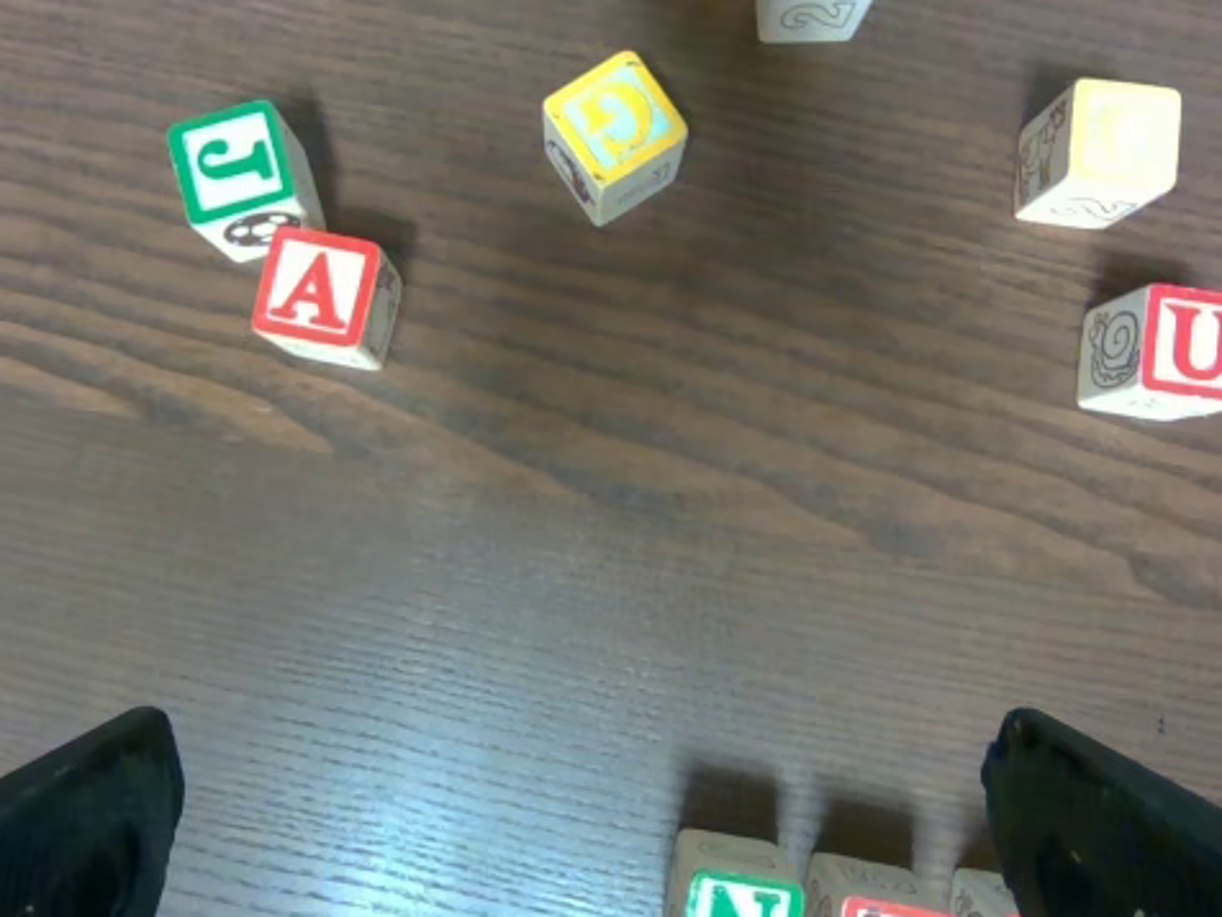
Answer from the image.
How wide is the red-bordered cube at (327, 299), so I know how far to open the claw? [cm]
3.6 centimetres
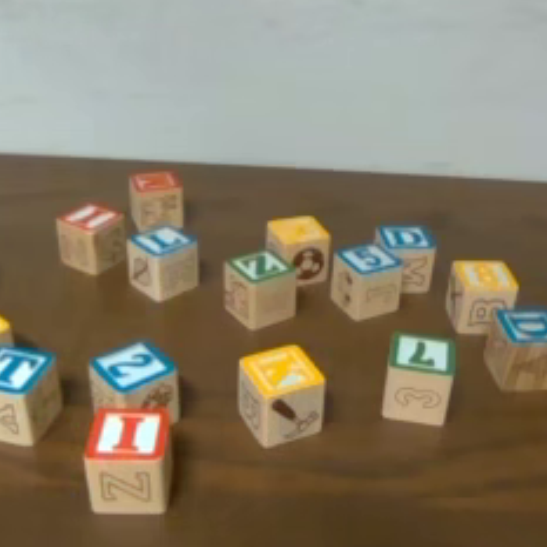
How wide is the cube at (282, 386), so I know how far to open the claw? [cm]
4.0 centimetres
